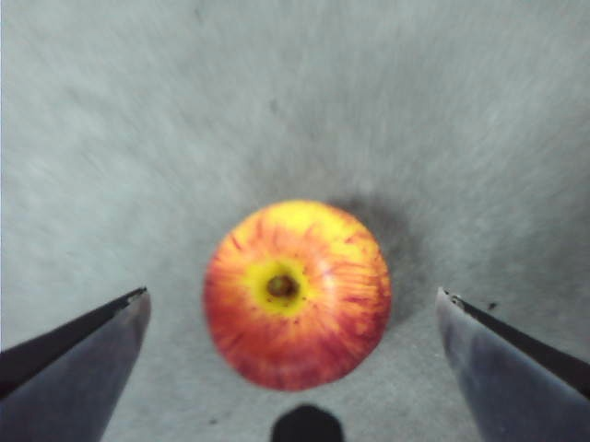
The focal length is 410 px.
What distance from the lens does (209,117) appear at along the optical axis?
22.5 centimetres

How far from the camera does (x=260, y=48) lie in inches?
8.90

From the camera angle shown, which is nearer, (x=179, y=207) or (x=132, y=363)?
(x=132, y=363)

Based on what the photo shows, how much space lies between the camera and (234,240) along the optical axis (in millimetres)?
151

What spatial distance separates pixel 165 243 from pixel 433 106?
0.502 feet

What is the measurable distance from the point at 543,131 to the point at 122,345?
7.66 inches

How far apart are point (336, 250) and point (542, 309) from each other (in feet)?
0.353

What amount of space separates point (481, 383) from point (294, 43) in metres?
0.186

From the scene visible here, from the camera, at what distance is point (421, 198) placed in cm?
19.9

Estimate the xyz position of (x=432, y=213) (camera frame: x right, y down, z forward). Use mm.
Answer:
(62, -3, 197)

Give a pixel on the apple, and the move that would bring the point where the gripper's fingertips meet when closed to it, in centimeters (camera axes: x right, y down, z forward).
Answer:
(297, 293), offset (-0.2, -0.1, 0.6)

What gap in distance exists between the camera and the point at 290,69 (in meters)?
0.221

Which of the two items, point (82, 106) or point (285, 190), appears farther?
point (82, 106)

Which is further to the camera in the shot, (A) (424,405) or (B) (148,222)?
(B) (148,222)

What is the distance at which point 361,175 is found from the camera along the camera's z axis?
8.09 inches

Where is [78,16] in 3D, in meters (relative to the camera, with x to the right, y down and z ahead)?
(-0.135, -0.123, 0.252)

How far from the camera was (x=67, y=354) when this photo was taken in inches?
3.41

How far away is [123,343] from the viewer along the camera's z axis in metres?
0.108
